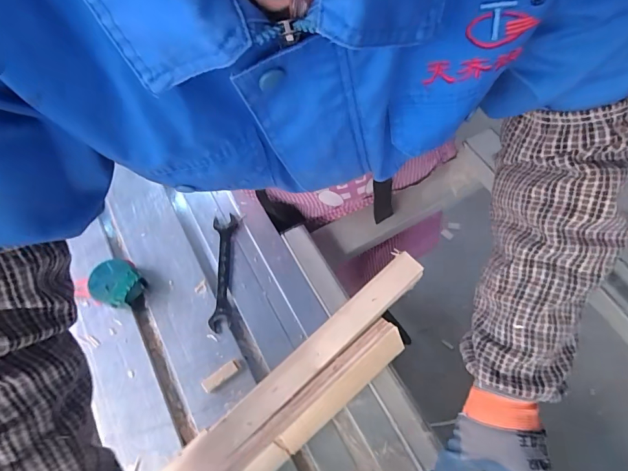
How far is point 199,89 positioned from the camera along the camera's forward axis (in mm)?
225

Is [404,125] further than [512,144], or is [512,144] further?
[512,144]

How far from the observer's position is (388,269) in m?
0.531

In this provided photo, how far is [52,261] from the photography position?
0.294 m

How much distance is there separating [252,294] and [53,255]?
0.294 metres

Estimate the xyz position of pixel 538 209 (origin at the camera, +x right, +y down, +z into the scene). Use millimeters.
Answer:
(191, -22, 342)

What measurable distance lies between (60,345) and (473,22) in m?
0.374

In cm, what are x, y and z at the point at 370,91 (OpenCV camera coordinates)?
(3.3, -8.4, 23.6)

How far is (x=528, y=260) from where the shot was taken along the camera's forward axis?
1.135 feet

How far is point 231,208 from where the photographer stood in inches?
24.38

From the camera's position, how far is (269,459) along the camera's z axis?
44.2cm

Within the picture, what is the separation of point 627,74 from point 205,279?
1.640 feet

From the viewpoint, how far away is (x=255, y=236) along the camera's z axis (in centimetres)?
60.2

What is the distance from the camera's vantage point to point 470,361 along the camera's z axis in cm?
36.8

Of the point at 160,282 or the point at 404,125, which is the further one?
the point at 160,282

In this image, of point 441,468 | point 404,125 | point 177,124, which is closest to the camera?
point 177,124

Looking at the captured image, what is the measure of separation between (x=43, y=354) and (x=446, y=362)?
1127 millimetres

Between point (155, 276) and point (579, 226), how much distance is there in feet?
1.683

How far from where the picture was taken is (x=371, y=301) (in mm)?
515

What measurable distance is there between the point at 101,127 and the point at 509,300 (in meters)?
0.340

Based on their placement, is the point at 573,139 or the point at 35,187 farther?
the point at 573,139

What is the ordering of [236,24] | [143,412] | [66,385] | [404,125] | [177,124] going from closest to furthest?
[236,24] < [177,124] < [404,125] < [66,385] < [143,412]

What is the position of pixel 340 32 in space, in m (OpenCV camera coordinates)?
(0.011, -0.085, 0.167)
